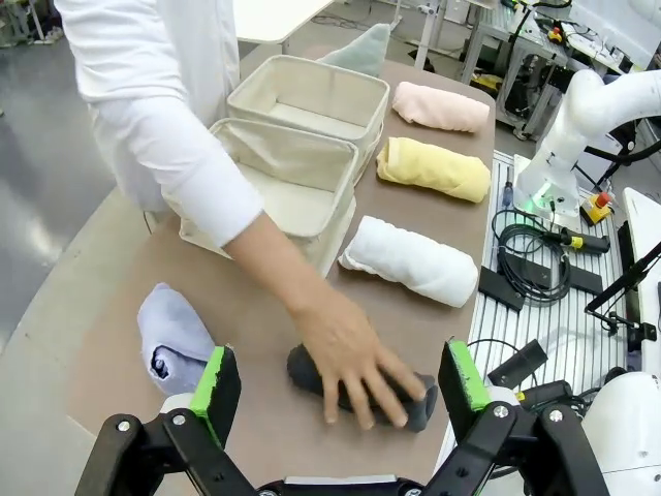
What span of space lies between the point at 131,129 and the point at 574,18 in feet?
8.147

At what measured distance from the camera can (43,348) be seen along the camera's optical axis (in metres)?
1.294

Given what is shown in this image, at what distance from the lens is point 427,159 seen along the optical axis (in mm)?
700

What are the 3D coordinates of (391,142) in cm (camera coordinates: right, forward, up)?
(12.6, 72.2, 22.2)

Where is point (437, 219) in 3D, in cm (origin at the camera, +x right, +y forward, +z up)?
(21.2, 71.2, 6.5)

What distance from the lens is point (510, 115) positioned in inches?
88.89

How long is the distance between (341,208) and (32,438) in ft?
5.283

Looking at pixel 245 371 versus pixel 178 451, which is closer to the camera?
pixel 178 451

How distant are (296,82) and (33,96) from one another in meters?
3.110

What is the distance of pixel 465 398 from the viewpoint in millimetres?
109

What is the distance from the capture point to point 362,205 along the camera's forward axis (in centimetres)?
71.7

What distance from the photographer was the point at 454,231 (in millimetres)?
699

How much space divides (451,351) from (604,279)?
3.264 ft

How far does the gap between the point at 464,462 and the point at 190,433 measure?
7.2cm

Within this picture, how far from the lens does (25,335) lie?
1.313 metres

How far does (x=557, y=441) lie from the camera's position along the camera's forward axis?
0.259ft

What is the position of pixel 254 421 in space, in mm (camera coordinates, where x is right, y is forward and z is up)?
(-107, 494, -241)

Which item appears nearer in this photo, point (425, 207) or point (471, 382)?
point (471, 382)

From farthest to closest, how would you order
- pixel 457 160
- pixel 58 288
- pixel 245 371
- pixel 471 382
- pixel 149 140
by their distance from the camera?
1. pixel 58 288
2. pixel 457 160
3. pixel 245 371
4. pixel 149 140
5. pixel 471 382

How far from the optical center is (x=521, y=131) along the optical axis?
2281mm

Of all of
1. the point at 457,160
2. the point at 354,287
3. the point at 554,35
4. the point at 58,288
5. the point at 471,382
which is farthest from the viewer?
the point at 554,35

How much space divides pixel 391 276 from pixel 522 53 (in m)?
1.875

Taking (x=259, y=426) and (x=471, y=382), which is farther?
(x=259, y=426)
